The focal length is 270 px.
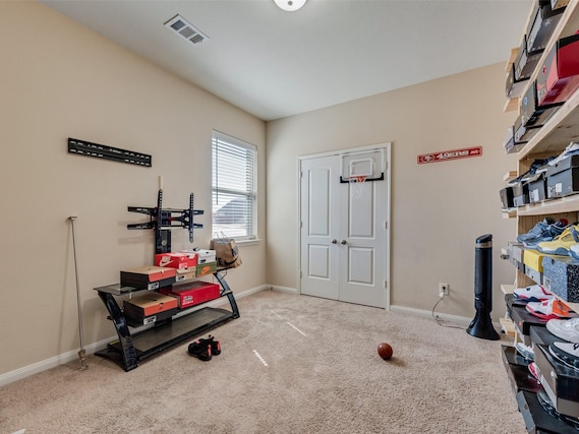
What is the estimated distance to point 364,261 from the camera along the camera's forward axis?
3.69 meters

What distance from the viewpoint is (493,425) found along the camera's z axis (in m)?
1.52

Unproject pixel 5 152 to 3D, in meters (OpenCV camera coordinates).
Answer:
(-2.04, -0.46, 1.99)

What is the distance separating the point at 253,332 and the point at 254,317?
1.43 ft

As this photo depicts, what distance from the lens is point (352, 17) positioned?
7.33ft

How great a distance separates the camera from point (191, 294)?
268 cm

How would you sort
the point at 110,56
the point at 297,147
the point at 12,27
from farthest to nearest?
the point at 297,147, the point at 110,56, the point at 12,27

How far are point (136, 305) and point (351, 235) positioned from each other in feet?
8.80

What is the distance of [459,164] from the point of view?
3.05 metres

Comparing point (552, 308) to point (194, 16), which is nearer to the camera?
point (552, 308)

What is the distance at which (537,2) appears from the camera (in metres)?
1.12

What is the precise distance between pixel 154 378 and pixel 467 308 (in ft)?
10.4

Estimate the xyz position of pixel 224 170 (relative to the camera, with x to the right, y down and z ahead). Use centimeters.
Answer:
(-92, -67, 387)

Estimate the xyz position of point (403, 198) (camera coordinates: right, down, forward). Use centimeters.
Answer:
(146, -23, 340)

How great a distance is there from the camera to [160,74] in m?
3.00

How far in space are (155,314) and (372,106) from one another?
3511 millimetres

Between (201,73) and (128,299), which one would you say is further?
(201,73)

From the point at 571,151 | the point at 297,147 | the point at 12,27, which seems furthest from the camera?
the point at 297,147

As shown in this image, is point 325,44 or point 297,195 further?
point 297,195

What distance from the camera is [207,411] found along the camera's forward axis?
5.53 ft

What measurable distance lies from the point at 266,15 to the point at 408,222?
2.68 metres

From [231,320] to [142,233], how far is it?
1376mm

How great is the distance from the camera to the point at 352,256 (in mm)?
3793
